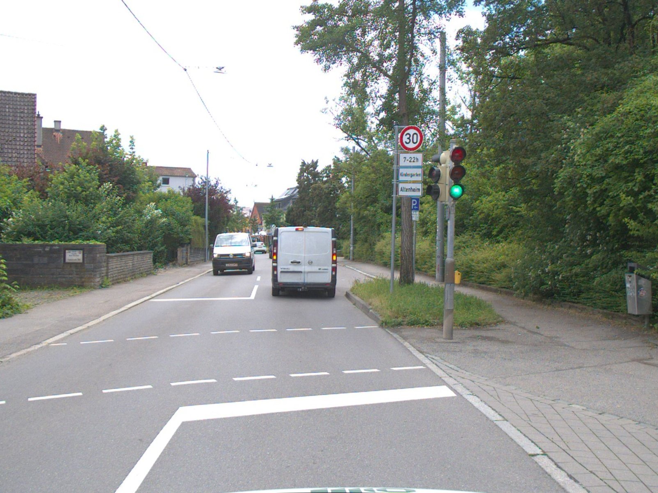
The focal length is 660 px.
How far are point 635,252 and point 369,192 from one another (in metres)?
32.0

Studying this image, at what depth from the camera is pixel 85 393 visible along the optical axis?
692cm

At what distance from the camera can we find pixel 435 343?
10.7 metres

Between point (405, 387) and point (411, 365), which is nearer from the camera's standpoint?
point (405, 387)

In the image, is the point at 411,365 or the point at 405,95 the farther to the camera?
the point at 405,95

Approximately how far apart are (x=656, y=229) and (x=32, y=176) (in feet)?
101

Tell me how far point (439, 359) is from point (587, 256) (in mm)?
7124

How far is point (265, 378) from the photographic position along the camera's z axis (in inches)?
299

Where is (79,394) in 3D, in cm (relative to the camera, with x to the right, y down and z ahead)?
(-259, 146, 690)

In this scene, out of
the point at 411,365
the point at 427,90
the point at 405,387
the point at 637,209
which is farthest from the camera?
the point at 427,90

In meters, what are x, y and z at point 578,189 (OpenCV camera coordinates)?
(4.99, -1.09, 13.28)

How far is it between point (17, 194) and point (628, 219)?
22688 mm

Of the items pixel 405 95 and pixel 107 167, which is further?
pixel 107 167

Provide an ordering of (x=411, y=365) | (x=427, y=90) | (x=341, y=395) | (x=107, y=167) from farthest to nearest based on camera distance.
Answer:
1. (x=107, y=167)
2. (x=427, y=90)
3. (x=411, y=365)
4. (x=341, y=395)

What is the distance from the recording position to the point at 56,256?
786 inches

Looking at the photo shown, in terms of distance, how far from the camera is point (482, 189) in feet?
89.8

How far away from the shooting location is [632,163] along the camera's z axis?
11.5 metres

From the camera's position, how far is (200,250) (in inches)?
1880

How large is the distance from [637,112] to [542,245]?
6.25m

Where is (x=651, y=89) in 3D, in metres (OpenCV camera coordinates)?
(5.80, -2.69, 11.93)

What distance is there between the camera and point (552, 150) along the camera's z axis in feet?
50.4

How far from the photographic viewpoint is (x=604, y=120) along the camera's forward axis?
1390cm

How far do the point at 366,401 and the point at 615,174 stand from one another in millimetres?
7509
